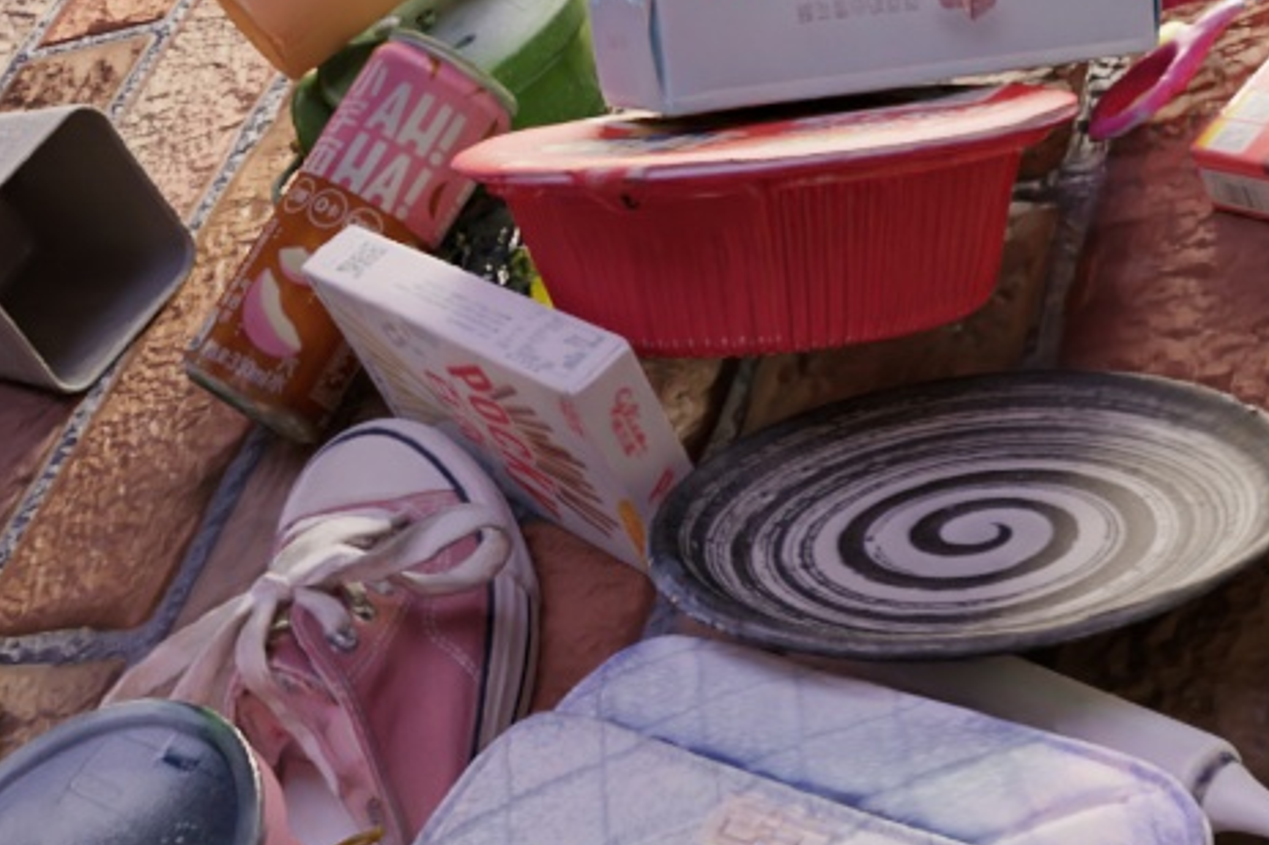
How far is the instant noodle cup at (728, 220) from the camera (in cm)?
77.8
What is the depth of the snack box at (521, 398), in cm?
80.2
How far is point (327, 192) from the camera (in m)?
0.875
